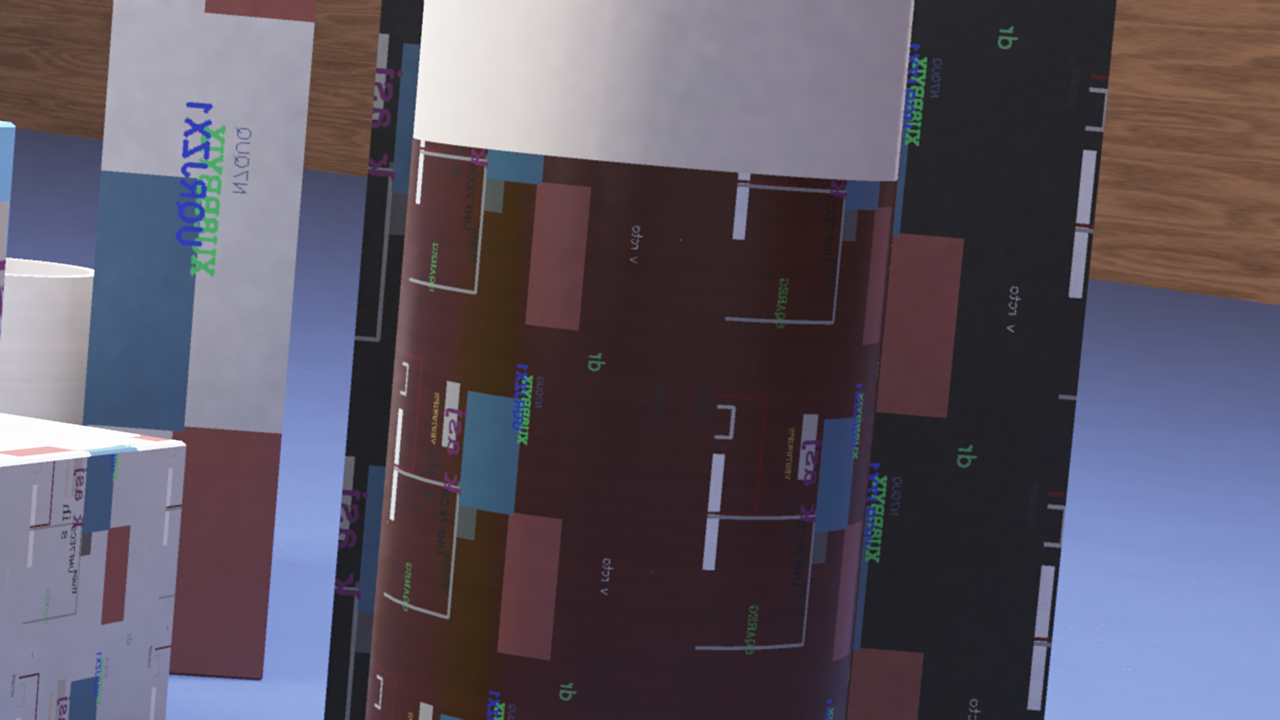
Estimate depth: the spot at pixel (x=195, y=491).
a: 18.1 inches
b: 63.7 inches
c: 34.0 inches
c: 34.0 inches
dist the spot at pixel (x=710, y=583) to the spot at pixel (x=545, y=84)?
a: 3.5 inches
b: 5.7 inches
a: 3.5 inches
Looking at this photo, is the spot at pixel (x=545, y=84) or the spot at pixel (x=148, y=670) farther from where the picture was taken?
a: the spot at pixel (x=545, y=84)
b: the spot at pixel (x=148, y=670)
b: the spot at pixel (x=148, y=670)
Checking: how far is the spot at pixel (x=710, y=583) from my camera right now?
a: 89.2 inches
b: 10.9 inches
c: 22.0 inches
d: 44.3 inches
c: 22.0 inches
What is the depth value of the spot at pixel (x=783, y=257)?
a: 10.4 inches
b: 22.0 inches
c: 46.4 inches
b: 22.0 inches
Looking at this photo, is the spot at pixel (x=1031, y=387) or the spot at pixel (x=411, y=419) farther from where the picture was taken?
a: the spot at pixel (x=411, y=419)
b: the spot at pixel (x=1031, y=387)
b: the spot at pixel (x=1031, y=387)
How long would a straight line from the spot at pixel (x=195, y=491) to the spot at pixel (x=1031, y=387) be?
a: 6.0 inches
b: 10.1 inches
b: 10.1 inches
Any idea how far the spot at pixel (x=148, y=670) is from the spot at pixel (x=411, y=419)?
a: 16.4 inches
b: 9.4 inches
b: 9.4 inches
